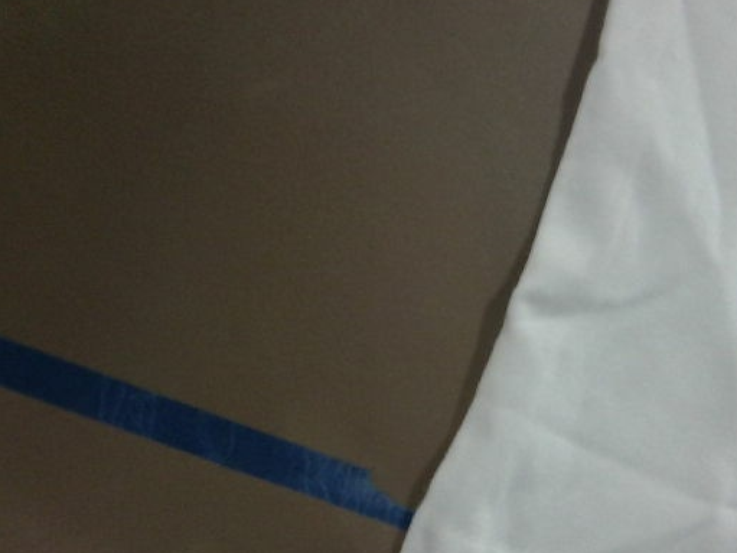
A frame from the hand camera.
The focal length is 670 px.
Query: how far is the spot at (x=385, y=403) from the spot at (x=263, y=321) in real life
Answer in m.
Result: The spot at (x=263, y=321) and the spot at (x=385, y=403) sit about 0.034 m from each other.
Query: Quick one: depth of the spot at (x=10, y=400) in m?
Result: Along the camera's viewing axis, the spot at (x=10, y=400) is 0.150 m out.
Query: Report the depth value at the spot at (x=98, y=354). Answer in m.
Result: Measured from the camera, the spot at (x=98, y=354) is 0.152 m away.
